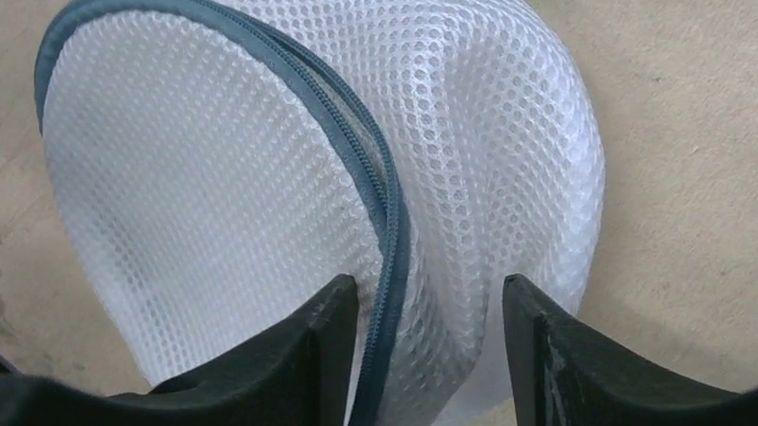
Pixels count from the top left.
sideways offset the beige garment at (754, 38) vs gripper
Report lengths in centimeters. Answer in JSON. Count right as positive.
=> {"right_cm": 10.5}
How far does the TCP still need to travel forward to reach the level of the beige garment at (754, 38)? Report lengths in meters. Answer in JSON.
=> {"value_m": 0.074}
